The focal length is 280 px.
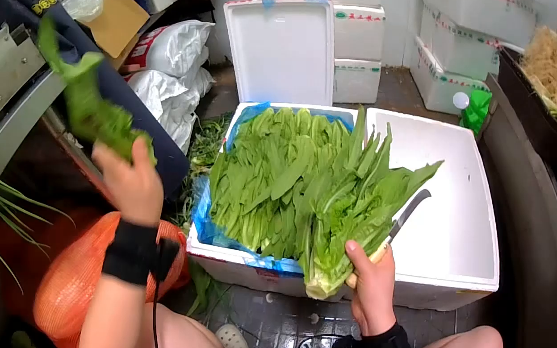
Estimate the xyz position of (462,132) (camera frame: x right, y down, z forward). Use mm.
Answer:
(705, -167, 859)

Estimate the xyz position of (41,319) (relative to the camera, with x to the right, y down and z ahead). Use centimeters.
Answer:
(-51.2, 32.2, 37.3)

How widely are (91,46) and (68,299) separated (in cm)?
58.3

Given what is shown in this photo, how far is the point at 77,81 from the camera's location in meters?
0.203

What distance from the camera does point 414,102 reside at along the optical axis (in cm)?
144.9

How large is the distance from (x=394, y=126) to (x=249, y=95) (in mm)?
696

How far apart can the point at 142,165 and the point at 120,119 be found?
6.4cm

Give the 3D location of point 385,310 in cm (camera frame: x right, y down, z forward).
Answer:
(15.4, 17.9, 32.3)

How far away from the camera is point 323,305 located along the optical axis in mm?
848

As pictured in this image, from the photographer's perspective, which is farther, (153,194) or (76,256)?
(76,256)

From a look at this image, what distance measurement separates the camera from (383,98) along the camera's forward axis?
1474 mm

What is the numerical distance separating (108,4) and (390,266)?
89.1 cm

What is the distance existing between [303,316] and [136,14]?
1114 mm

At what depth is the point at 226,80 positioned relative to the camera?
1.630 m

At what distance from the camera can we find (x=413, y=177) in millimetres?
460

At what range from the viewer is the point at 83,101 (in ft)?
0.699

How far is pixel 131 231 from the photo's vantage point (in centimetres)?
31.2

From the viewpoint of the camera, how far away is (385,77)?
161.8 centimetres

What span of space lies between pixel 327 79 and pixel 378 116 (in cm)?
38.9
